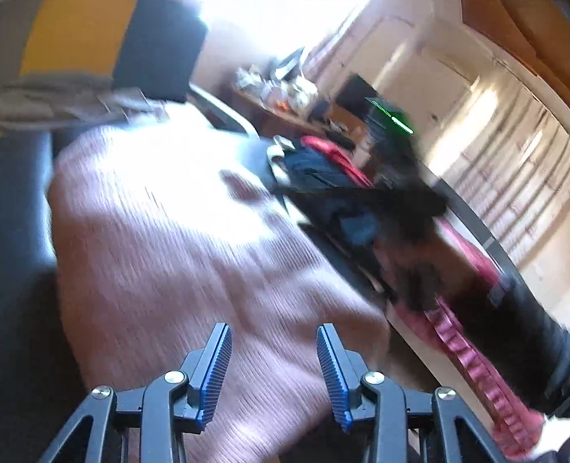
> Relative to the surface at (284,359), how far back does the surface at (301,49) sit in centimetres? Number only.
120.6
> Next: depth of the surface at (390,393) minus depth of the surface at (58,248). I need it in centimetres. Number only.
-6.7
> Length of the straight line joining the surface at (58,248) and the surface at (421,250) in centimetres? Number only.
30.1
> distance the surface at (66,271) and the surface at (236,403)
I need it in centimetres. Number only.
14.7
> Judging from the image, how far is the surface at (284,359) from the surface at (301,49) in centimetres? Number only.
178.8
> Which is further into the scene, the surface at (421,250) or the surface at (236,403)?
surface at (421,250)
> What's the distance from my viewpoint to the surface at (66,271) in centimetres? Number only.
12.5
